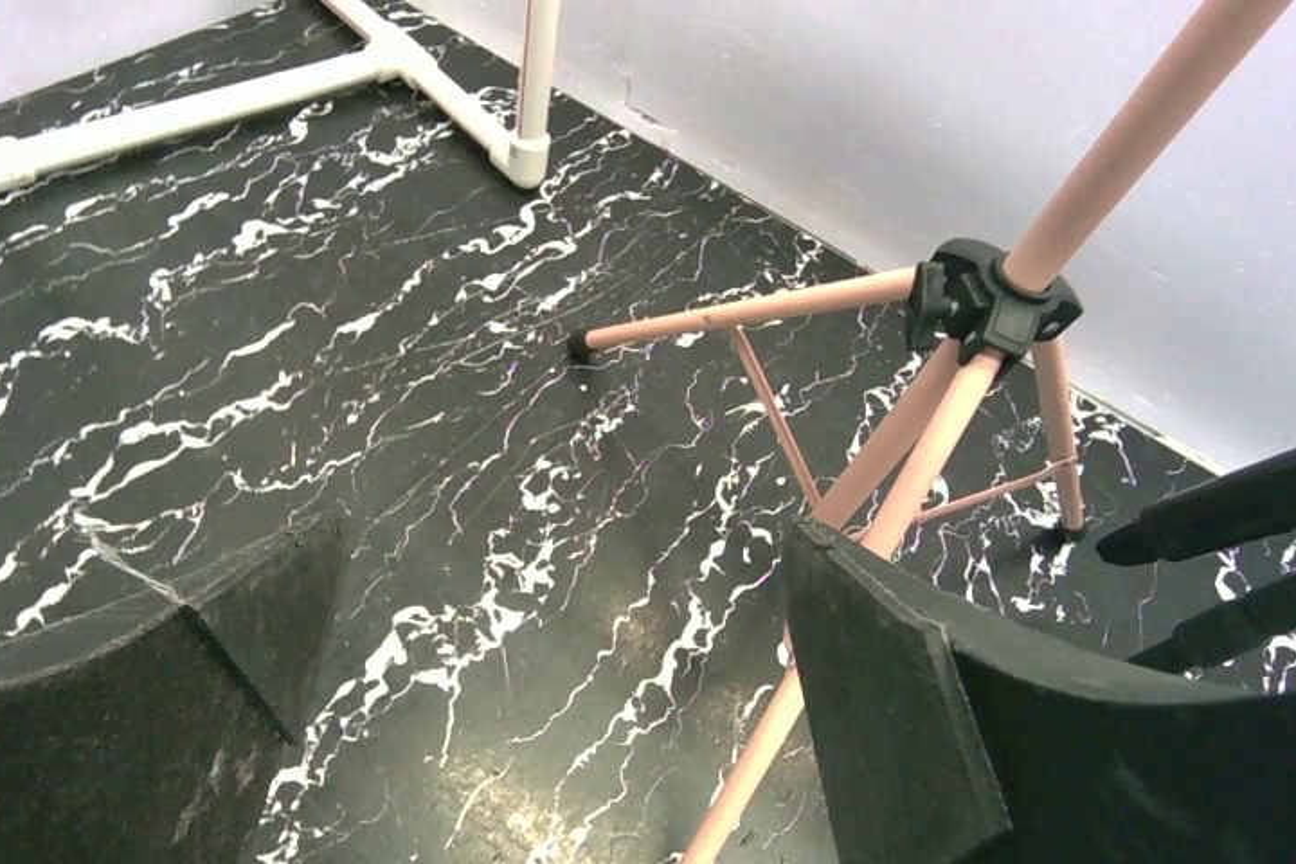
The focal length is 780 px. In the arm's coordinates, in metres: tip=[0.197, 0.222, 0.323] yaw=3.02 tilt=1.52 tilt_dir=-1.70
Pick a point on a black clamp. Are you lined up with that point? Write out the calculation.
Black clamp: at (969, 305)
Where the gripper would land if lowered straight down: (498, 838)
Error right in the picture ≈ 0.164 m
Error up in the picture ≈ 0.148 m
Picture right, in the arm's axes = (cos(yaw), sin(yaw)) = (cos(3.02), sin(3.02)) = (-0.993, 0.121)
Picture up, in the arm's axes = (-sin(yaw), cos(yaw)) = (-0.121, -0.993)
Move = error right * picture right + error up * picture up = 0.164 * (-0.993, 0.121) + 0.148 * (-0.121, -0.993) = (-0.181, -0.127) m
Target = tip + move = (0.197, 0.222) + (-0.181, -0.127) = (0.016, 0.095) m
Distance to move = sqrt((-0.181)^2 + (-0.127)^2) = 0.221 m
Lined up (within 0.02 m)? 0.221 >= 0.02, so no
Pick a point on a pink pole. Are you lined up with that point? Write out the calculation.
Pink pole: at (873, 288)
Where the gripper would land if lowered straight down: (498, 838)
Error right in the picture ≈ 0.150 m
Error up in the picture ≈ 0.192 m
Picture right, in the arm's axes = (cos(yaw), sin(yaw)) = (cos(3.02), sin(3.02)) = (-0.993, 0.121)
Picture up, in the arm's axes = (-sin(yaw), cos(yaw)) = (-0.121, -0.993)
Move = error right * picture right + error up * picture up = 0.150 * (-0.993, 0.121) + 0.192 * (-0.121, -0.993) = (-0.172, -0.173) m
Target = tip + move = (0.197, 0.222) + (-0.172, -0.173) = (0.025, 0.049) m
Distance to move = sqrt((-0.172)^2 + (-0.173)^2) = 0.244 m
Lined up (within 0.02 m)? 0.244 >= 0.02, so no
